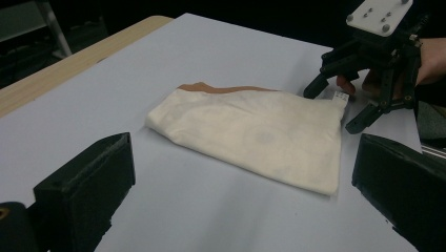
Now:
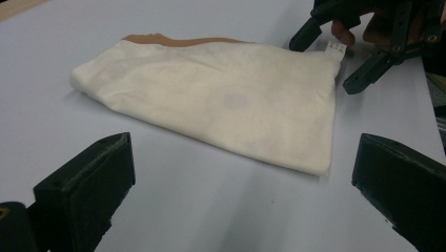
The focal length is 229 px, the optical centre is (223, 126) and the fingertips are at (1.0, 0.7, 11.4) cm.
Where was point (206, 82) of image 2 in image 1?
[242, 122]
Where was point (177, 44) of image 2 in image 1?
[217, 92]
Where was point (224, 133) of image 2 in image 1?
[258, 162]
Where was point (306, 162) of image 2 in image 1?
[320, 185]
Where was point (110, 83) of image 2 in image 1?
[173, 123]
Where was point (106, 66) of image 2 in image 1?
[170, 110]
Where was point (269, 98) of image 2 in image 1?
[290, 135]
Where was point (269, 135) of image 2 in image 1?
[291, 164]
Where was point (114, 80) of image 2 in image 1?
[175, 120]
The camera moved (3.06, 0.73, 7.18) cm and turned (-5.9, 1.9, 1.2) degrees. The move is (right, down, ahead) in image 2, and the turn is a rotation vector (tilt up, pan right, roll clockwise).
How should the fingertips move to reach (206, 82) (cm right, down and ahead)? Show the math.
Same point in image 1: (242, 122)
Lens distortion: small
Corrected for the turn = (242, 122) rotated by (5.9, -1.9, -1.2) degrees = (234, 98)
Parallax in x = 234 - 206 = 28 px
Pixels from centre = 234 - 223 = 11 px
Depth = (focal length × move right - pixels from centre × move ahead) / parallax = (229 × 3.06 - 11 × 7.18) / 28 = (700.74 - 78.98) / 28 = 621.76 / 28 = 22.2 cm
Right of the camera = (x - centre x) × depth / focal length = (206 - 223) × 22.2 / 229 = -1.6 cm
Down from the camera = (y - centre y) × depth / focal length = (82 - 126) × 22.2 / 229 = -4.3 cm
From the fingertips = (right, down, depth) - fingertips = (-1.6, -4.3, 22.2) - (1.0, 0.7, 11.4) = (-2.6, -5.0, 10.8) cm
If I closed now, would that point be between the fingertips? no
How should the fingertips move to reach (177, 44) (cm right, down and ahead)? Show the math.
Same point in image 1: (217, 92)
Lens distortion: small
Corrected for the turn = (217, 92) rotated by (5.9, -1.9, -1.2) degrees = (208, 68)
Parallax in x = 208 - 177 = 31 px
Pixels from centre = 208 - 223 = -15 px
Depth = (focal length × move right - pixels from centre × move ahead) / parallax = (229 × 3.06 - (-15) × 7.18) / 31 = (700.74 - (-107.7)) / 31 = 808.44 / 31 = 26.1 cm
Right of the camera = (x - centre x) × depth / focal length = (177 - 223) × 26.1 / 229 = -5.2 cm
Down from the camera = (y - centre y) × depth / focal length = (44 - 126) × 26.1 / 229 = -9.3 cm
From the fingertips = (right, down, depth) - fingertips = (-5.2, -9.3, 26.1) - (1.0, 0.7, 11.4) = (-6.2, -10.0, 14.7) cm
If I closed now, would that point be between the fingertips? no
